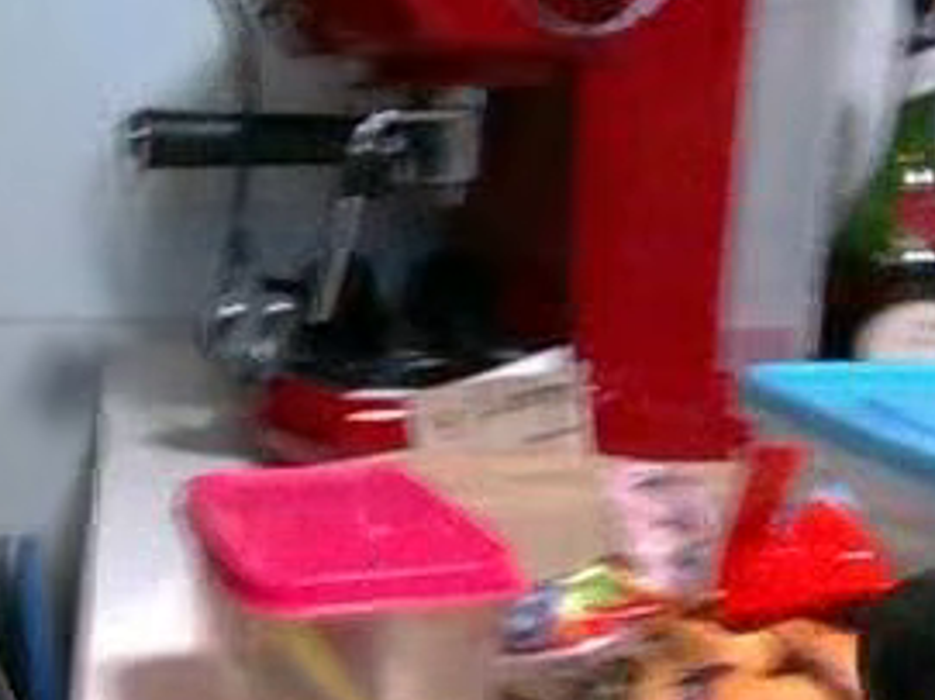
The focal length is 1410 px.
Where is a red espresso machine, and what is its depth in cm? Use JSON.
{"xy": [581, 5], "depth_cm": 53.8}
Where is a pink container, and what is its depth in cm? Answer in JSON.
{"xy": [360, 591], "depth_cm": 26.7}
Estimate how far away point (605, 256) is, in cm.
57.5
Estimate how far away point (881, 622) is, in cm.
9.8
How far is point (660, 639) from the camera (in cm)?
31.9
